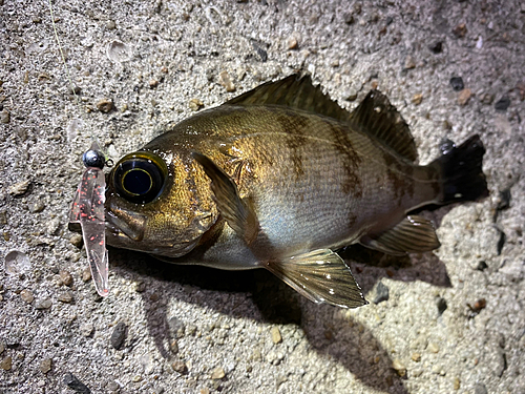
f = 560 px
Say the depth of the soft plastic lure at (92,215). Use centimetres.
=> The soft plastic lure at (92,215) sits about 16.8 cm away.
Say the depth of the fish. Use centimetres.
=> The fish sits about 17.8 cm away.
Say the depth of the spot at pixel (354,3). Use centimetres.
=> The spot at pixel (354,3) sits about 22.8 cm away.
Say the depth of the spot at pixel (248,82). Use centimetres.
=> The spot at pixel (248,82) sits about 21.5 cm away.
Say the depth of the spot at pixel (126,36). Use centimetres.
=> The spot at pixel (126,36) sits about 20.3 cm away.
